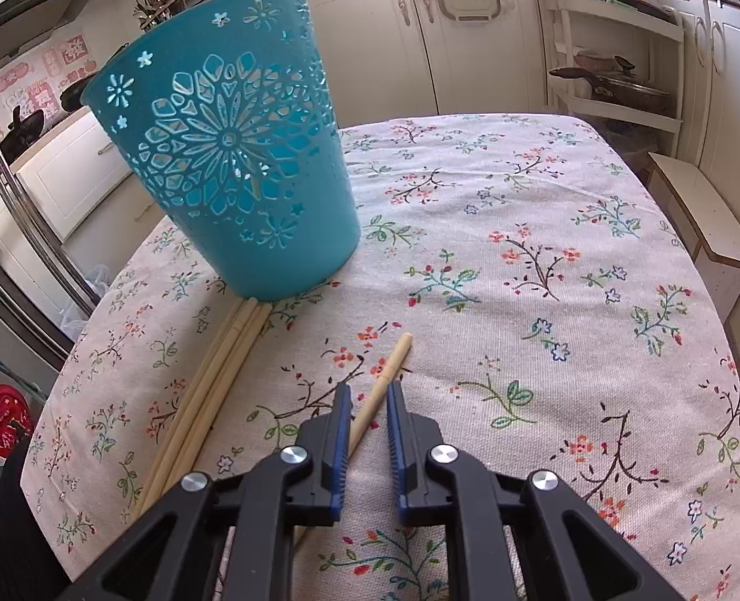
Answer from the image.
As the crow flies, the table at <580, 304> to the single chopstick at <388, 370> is 9.7 centimeters.
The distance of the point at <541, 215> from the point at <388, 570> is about 20.2 centimeters.
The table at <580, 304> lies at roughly 13.1 centimeters from the camera.
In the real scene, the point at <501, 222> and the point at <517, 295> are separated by 6.1 centimeters, point to point.
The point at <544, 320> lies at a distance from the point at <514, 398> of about 4.1 centimeters.
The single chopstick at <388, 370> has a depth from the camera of 13.3 centimeters.
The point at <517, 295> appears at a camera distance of 14.4 centimeters.
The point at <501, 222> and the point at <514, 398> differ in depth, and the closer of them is the point at <514, 398>.
